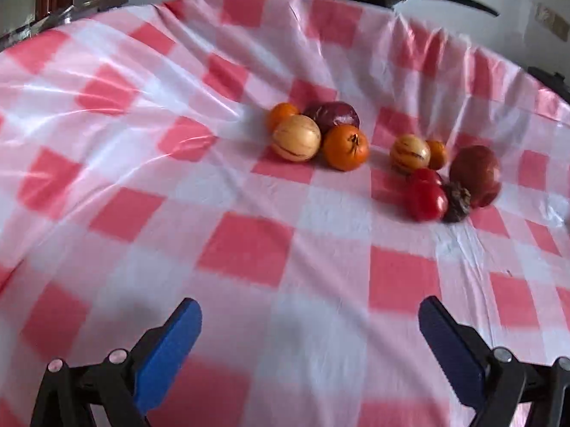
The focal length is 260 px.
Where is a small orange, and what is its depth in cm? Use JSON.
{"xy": [282, 111], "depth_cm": 26.2}
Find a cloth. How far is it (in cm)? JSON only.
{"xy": [130, 184], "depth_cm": 20.1}
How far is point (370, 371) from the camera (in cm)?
12.6
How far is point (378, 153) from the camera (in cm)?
29.8
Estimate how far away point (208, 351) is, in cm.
12.1
